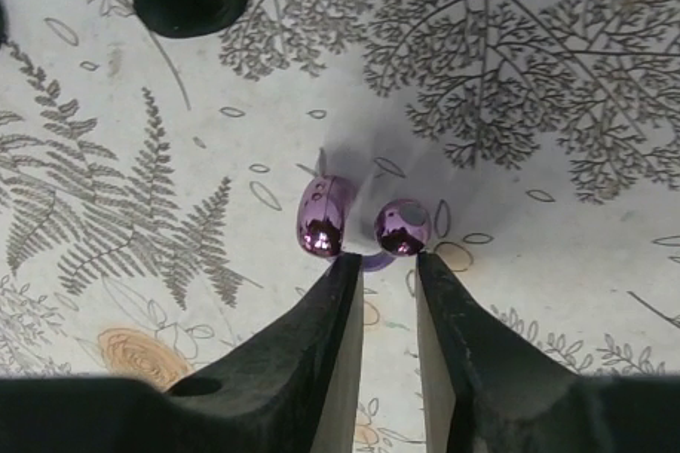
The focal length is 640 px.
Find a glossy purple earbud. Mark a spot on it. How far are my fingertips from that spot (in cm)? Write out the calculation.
Where the fingertips would meet: at (388, 266), depth ≈ 14.9 cm
Glossy purple earbud: at (401, 227), depth ≈ 14.4 cm
Forward = object depth - fingertip depth = 14.4 - 14.9 = -0.5 cm
Right of the fingertips ≈ 0.3 cm
Down from the fingertips ≈ -0.9 cm
Total distance = √(forward² + right² + down²) = √((-0.5)² + 0.3² + (-0.9)²) = 1.1 cm
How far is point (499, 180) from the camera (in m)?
0.136
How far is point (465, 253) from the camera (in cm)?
15.1
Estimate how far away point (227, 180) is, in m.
0.160
